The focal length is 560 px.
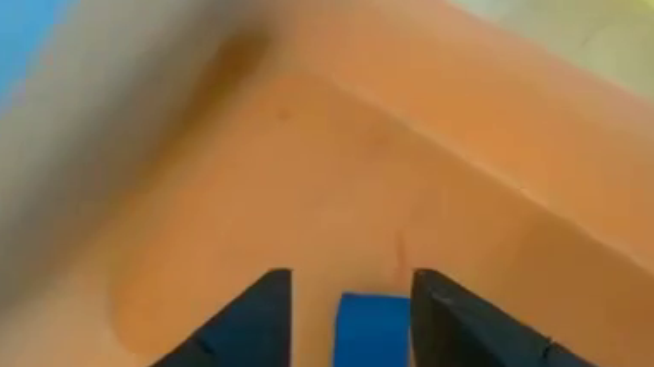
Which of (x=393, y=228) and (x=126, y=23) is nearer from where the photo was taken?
(x=126, y=23)

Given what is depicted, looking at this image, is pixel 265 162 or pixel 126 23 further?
pixel 265 162

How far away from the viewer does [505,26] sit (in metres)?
0.168

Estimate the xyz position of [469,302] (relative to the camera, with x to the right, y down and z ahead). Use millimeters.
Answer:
(22, 19, 88)

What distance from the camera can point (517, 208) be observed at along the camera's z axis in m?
0.156

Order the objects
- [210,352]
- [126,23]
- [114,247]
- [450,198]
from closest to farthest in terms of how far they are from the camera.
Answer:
[210,352] → [126,23] → [450,198] → [114,247]

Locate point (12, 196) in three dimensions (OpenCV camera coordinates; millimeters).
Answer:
(-85, 4, 147)

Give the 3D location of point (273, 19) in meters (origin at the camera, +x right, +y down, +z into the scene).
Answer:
(-0.016, -0.048, 0.164)

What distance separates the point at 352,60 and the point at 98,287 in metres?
0.111

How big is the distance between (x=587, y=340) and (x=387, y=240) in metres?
0.058

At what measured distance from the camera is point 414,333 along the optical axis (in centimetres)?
10.3

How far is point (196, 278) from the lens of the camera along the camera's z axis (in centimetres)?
17.4

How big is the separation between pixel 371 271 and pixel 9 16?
137.0cm

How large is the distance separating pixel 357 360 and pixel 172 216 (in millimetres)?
76

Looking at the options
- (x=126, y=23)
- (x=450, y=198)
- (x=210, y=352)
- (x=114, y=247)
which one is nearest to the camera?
(x=210, y=352)

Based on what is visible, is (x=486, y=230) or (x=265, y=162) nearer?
(x=486, y=230)

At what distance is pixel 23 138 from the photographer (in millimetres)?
143

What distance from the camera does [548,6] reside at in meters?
0.166

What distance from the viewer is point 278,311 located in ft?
0.278

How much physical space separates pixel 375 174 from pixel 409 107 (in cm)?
2.2

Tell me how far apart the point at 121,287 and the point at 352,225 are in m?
0.080

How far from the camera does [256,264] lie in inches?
6.71

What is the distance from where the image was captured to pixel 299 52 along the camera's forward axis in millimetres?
174
